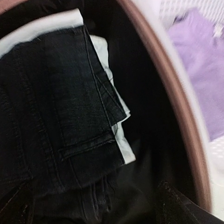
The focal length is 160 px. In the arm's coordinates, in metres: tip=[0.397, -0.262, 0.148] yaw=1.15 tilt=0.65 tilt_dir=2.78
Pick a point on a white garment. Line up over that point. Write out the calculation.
White garment: pixel (11, 39)
Going straight down, the gripper lands at: (98, 173)
Offset right in the picture ≈ -0.121 m
Offset up in the picture ≈ 0.167 m
Picture right, in the arm's axes = (cos(yaw), sin(yaw)) = (cos(1.15), sin(1.15)) = (0.408, 0.913)
Picture up, in the arm's axes = (-sin(yaw), cos(yaw)) = (-0.913, 0.408)
Move = offset right · picture right + offset up · picture up = -0.121 · (0.408, 0.913) + 0.167 · (-0.913, 0.408) = (-0.202, -0.042) m
New position = tip + move = (0.397, -0.262) + (-0.202, -0.042) = (0.195, -0.304) m
Length of the move = √((-0.202)² + (-0.042)²) = 0.206 m
Lined up before the move (within 0.02 m)? 0.206 ≥ 0.02, so no
